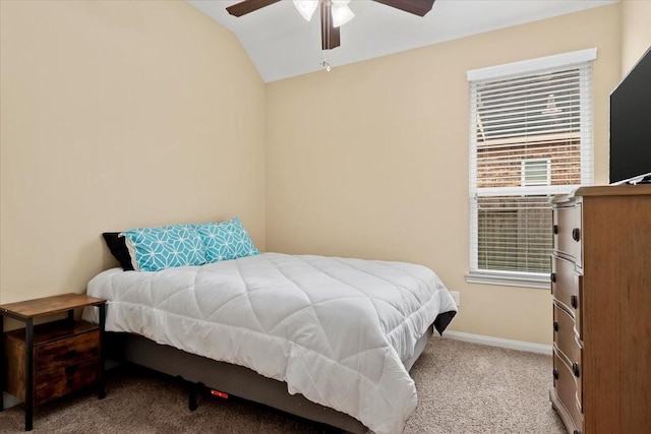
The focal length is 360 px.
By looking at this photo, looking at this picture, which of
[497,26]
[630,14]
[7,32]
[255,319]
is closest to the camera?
[255,319]

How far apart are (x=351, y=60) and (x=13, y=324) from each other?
3.36m

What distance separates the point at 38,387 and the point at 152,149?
175 cm

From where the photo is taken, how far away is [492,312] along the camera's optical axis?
2982 millimetres

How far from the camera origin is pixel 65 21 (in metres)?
2.30

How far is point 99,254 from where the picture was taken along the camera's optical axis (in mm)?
2520

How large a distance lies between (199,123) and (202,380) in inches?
88.1

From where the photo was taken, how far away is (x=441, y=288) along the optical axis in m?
2.54

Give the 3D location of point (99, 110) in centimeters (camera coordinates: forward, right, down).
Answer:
(250, -159, -75)

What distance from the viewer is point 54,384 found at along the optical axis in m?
1.90

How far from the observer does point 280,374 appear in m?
1.63

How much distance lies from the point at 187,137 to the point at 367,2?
193 centimetres

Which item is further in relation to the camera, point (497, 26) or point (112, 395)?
point (497, 26)

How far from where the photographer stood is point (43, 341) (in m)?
1.88

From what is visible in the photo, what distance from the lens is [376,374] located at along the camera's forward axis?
1.44 m

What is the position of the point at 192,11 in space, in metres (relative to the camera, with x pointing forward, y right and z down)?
(3.19, -1.19, -1.84)

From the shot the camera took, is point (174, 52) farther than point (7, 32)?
Yes

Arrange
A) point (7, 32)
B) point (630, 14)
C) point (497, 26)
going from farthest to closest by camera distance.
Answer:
point (497, 26)
point (630, 14)
point (7, 32)

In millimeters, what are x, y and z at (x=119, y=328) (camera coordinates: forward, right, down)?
(2199, -1271, 691)

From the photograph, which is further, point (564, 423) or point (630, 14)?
point (630, 14)

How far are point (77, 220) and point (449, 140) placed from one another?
2.93 m

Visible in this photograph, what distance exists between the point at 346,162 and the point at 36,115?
8.03 ft

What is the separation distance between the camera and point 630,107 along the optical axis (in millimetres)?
1699
